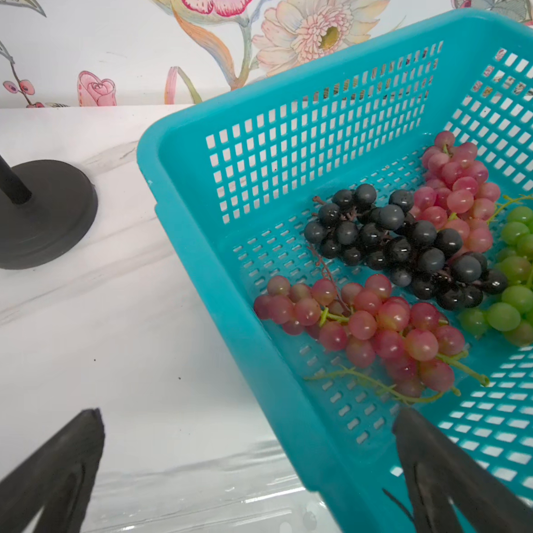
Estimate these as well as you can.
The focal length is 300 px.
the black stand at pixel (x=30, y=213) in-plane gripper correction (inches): 7.5 to the left; 0.0 up
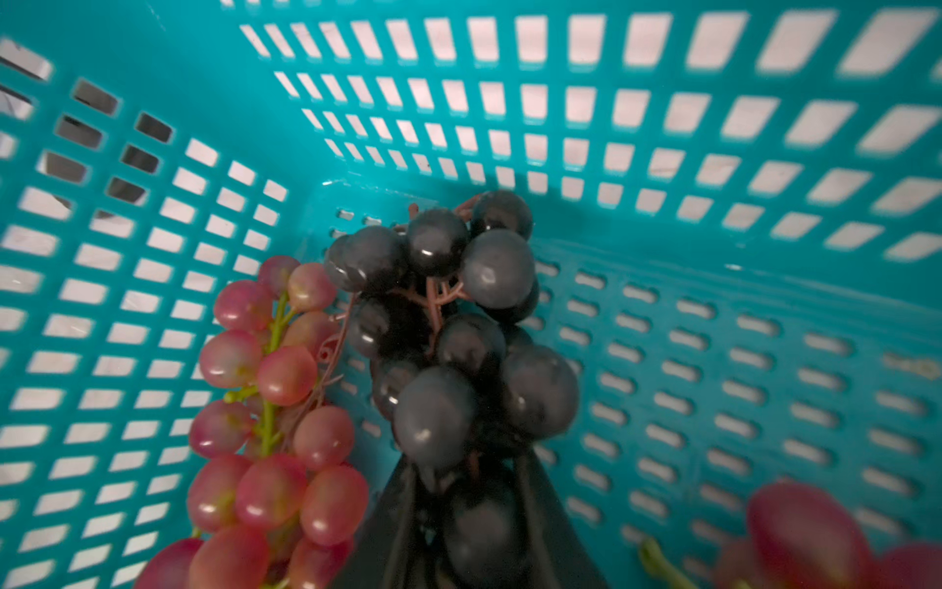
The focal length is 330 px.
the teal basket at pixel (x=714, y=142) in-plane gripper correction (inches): 2.1 to the right; 3.2 up
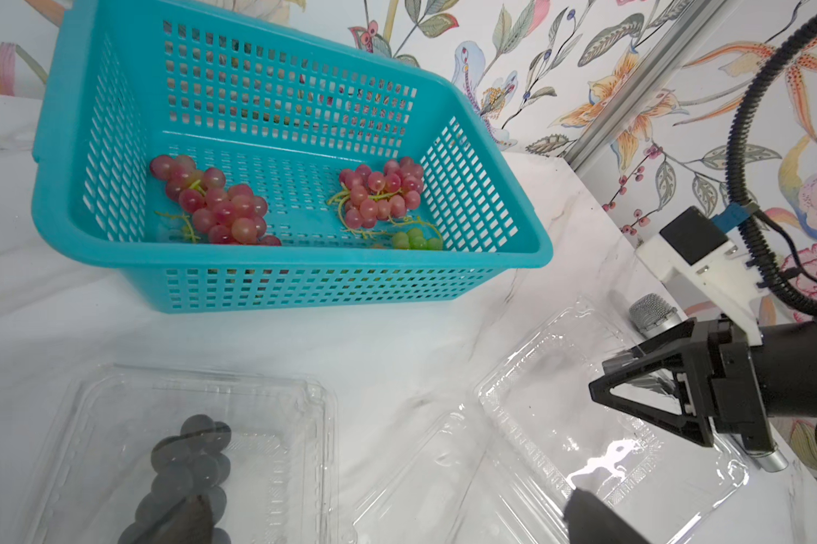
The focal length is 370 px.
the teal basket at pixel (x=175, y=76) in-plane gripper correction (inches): 7.5 to the left; 4.4 up
